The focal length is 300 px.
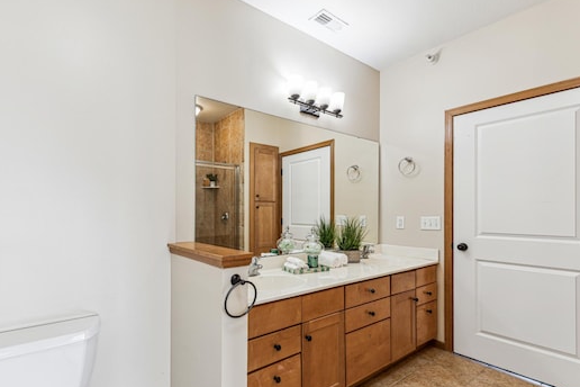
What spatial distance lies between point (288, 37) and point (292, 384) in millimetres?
2347

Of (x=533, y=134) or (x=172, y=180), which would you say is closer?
(x=172, y=180)

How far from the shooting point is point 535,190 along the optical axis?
235cm

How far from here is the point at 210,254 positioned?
50.6 inches

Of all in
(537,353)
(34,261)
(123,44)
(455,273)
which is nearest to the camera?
(34,261)

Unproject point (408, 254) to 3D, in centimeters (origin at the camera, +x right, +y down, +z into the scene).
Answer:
(109, 58, 294)

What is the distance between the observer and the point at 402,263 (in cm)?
263

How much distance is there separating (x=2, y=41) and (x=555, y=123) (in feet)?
10.6

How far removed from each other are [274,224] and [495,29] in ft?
7.46

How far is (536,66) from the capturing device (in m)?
2.39

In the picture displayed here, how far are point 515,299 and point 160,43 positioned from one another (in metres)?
3.00

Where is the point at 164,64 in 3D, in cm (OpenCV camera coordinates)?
(-72, -73, 172)

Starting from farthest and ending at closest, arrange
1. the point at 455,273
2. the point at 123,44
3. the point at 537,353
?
the point at 455,273 → the point at 537,353 → the point at 123,44

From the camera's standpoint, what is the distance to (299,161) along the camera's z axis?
2506mm

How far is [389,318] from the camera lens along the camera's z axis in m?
2.20

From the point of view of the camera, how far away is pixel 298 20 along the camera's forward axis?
2376 mm

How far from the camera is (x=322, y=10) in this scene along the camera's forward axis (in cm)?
227

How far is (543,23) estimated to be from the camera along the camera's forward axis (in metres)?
2.37

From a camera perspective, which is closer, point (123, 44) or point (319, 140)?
point (123, 44)

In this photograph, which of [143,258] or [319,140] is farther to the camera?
[319,140]

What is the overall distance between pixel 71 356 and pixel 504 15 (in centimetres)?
345

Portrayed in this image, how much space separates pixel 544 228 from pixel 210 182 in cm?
235

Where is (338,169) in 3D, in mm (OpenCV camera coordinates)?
(418, -209, 2775)
